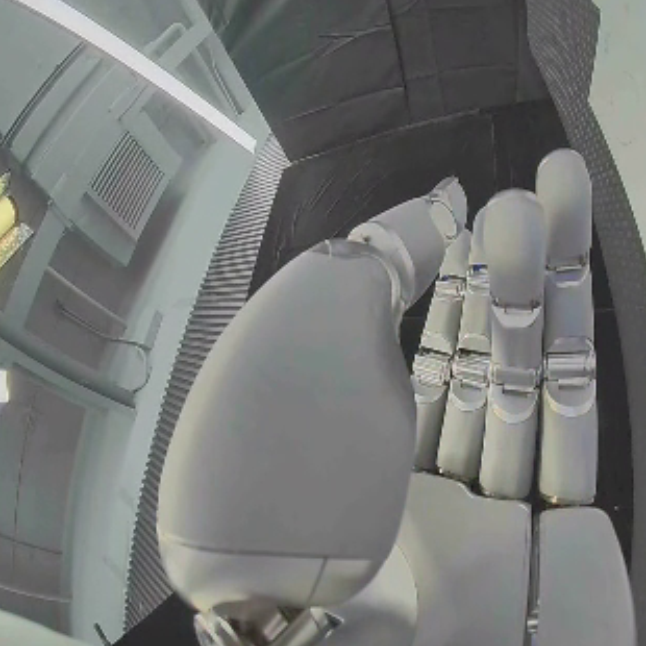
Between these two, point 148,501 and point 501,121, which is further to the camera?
point 148,501

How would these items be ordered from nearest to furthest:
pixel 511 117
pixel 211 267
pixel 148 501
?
pixel 511 117
pixel 148 501
pixel 211 267

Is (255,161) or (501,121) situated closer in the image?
(501,121)

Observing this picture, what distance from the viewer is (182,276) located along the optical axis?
159.2 centimetres

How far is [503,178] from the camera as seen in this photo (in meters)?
0.744

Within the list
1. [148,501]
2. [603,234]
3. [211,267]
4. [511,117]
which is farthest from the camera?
[211,267]

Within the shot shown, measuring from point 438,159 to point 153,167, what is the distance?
68.86 inches

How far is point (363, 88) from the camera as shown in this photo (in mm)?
1006

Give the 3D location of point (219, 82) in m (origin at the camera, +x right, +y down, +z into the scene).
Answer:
(-0.974, -1.634, 2.067)

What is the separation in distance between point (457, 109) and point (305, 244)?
2.574 feet

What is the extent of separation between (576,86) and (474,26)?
0.761m

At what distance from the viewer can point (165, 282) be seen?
1.685 meters

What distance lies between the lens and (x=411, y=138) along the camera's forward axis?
40.44 inches

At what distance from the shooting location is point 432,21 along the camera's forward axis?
0.723 meters

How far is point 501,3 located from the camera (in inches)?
22.66

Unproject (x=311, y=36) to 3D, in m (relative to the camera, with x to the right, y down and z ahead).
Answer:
(-0.089, -0.891, 0.892)

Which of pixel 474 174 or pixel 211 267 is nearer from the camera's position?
pixel 474 174

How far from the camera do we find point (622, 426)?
36.1 cm

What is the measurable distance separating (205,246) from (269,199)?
47.6 centimetres

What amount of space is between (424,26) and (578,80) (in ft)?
2.635

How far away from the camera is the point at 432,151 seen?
941mm

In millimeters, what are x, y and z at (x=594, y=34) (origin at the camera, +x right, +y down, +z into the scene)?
(280, -257, 142)

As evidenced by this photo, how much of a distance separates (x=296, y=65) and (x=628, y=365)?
4.272ft
